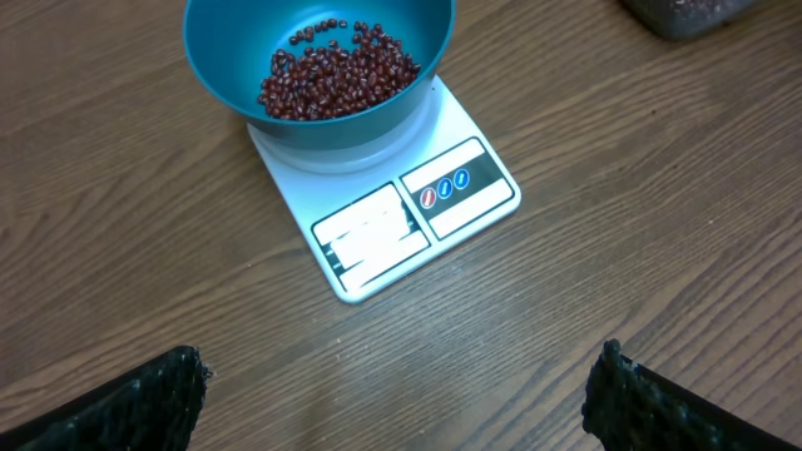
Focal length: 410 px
Q1. How far is it from the fingertips to the scale at (391, 198)? A rough figure will do. Say it as you would aloud.
A1. Twenty-one centimetres.

